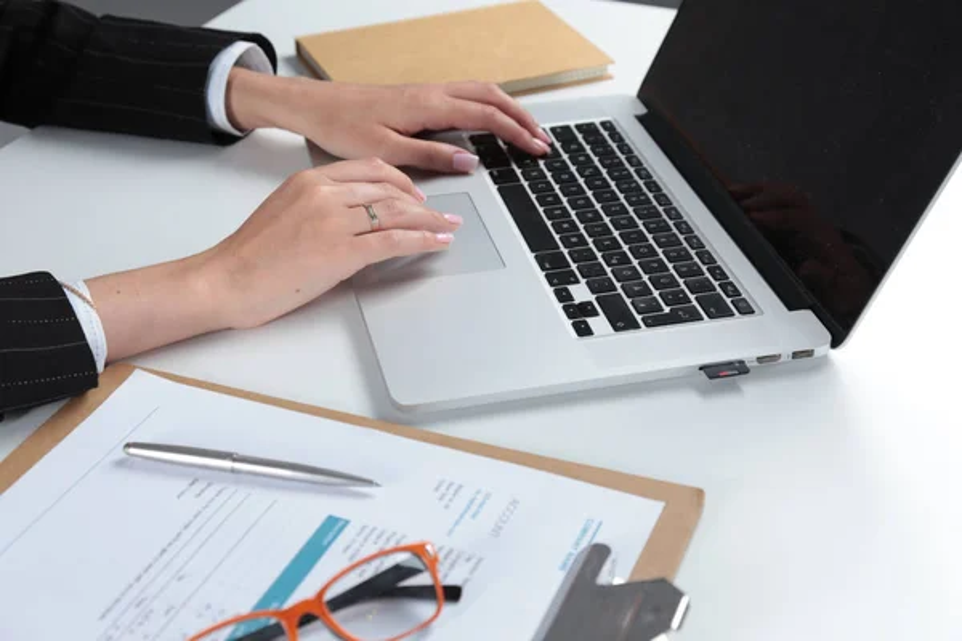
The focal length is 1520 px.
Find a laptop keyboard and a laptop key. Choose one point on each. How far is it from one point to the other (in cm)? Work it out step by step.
Laptop keyboard: pixel (608, 233), depth ≈ 95.9 cm
Laptop key: pixel (528, 218), depth ≈ 97.6 cm
Gap in the image plane ≈ 5.1 cm
Depth gap = 97.6 - 95.9 = 1.7 cm
Total distance = √(gap in the image plane² + depth gap²) = √(5.1² + 1.7²) = 5.4 cm
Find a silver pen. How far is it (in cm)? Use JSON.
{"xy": [242, 465], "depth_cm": 77.3}
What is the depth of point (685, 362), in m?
0.845
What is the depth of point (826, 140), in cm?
91.1
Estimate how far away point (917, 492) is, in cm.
79.3
